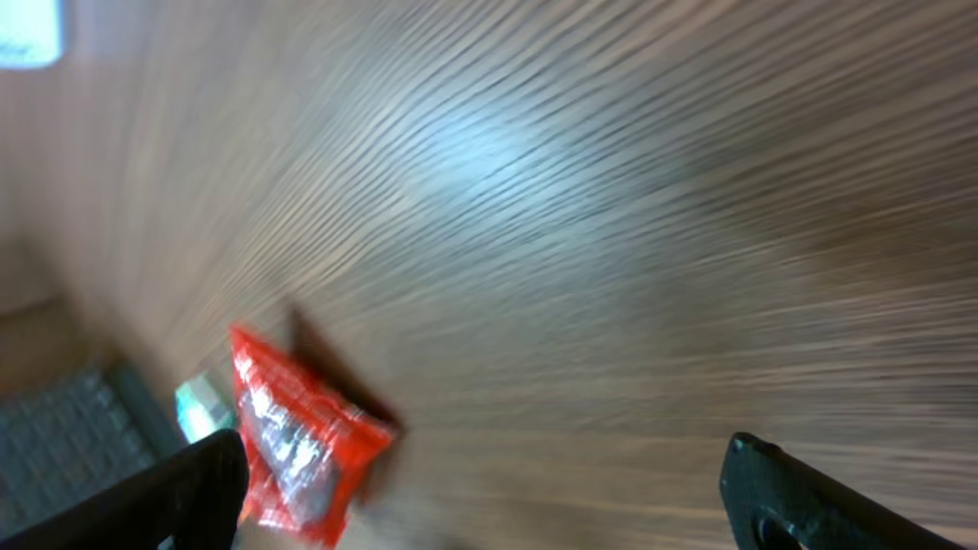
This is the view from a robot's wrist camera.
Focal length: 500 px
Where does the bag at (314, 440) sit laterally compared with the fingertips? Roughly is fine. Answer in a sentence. Taken left-right from the claw, the bag is located 3in to the left.
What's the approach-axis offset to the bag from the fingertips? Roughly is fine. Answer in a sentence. The axial distance from the jaws to the bag is 5in.
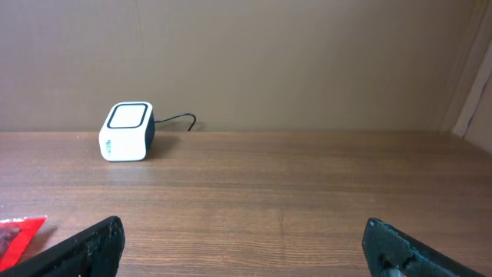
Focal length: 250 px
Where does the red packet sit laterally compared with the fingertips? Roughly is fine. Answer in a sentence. Taken left-right from the claw, the red packet is located 11in to the left.
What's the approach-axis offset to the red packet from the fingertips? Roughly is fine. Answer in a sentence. The axial distance from the jaws to the red packet is 6in.
